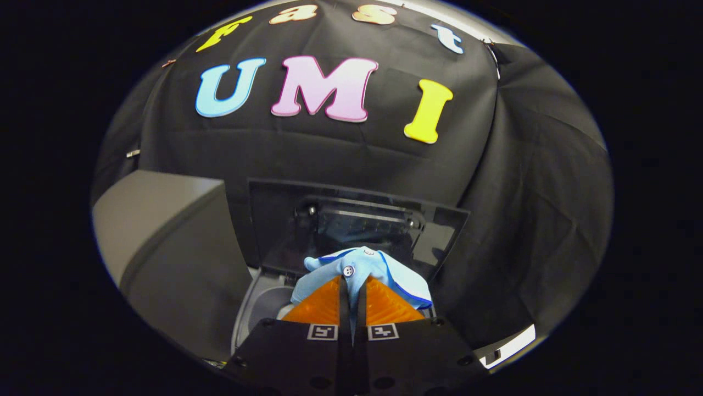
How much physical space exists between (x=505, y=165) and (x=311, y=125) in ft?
2.629

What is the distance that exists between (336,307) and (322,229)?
0.603 feet

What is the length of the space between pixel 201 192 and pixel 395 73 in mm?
724

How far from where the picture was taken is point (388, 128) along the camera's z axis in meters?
0.604

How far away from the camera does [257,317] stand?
0.740 ft

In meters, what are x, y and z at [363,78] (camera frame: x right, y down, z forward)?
(0.030, -0.524, 0.492)

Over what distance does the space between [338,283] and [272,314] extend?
0.945ft

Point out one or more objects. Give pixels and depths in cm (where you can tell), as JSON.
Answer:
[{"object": "small washing machine", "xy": [254, 308], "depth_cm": 22.9}, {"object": "light blue garment", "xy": [367, 271]}]

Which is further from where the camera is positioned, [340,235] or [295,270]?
[295,270]

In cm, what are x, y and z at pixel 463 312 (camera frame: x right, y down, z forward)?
(51.2, 58.1, 59.1)

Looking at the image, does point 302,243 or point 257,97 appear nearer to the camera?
point 302,243

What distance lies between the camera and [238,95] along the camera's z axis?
1.475ft

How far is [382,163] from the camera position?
0.673 meters

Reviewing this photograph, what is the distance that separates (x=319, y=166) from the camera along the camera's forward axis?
65.7 cm

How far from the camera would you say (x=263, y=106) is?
50.7 cm

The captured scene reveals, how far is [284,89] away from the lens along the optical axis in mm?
487

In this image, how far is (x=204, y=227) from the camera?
0.183 meters

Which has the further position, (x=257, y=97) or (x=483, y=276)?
(x=483, y=276)
